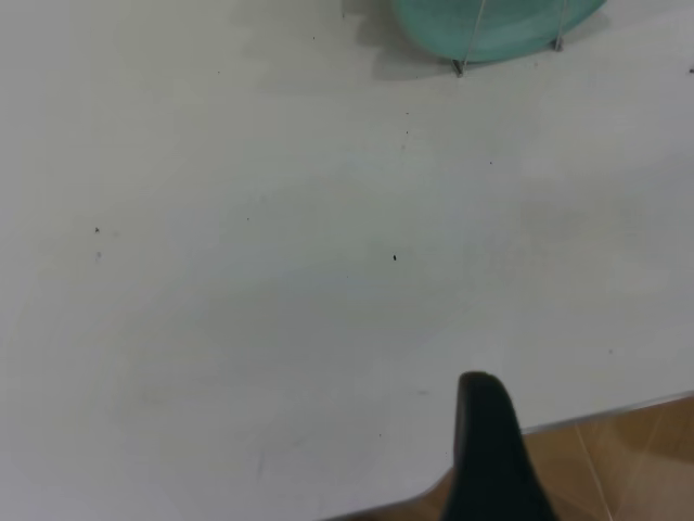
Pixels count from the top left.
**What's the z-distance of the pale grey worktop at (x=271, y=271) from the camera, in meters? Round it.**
0.46 m from the camera.

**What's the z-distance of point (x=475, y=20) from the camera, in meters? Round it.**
0.49 m from the camera.

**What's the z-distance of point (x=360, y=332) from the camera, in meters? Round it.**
0.44 m from the camera.

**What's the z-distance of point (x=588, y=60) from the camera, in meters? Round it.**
0.53 m from the camera.

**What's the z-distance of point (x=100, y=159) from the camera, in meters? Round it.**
0.50 m from the camera.

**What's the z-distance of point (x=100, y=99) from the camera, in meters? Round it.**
0.53 m from the camera.

